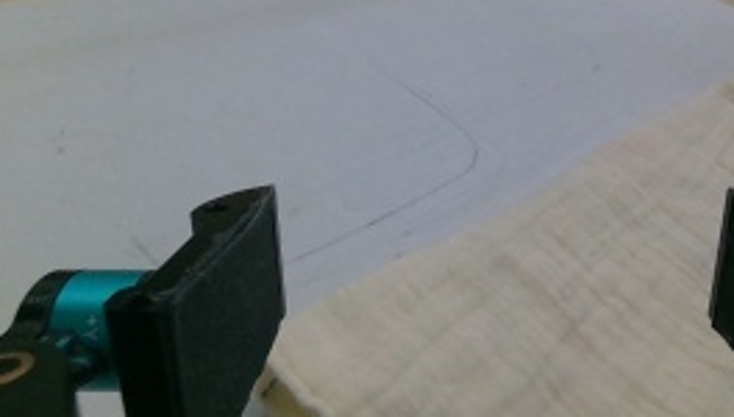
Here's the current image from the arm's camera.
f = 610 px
<question>Which has the larger depth value, pixel x=618, y=309 or pixel x=398, y=115?</question>
<answer>pixel x=398, y=115</answer>
<question>From this vantage point, how far off is pixel x=307, y=312 in millimetres? Just the number.</question>
<answer>185</answer>
<question>closer to camera: pixel x=482, y=368 or pixel x=551, y=109?</question>
<answer>pixel x=482, y=368</answer>
<question>Say the depth of pixel x=193, y=271. Report lengths in millimetres. Just the number.</question>
<answer>74</answer>
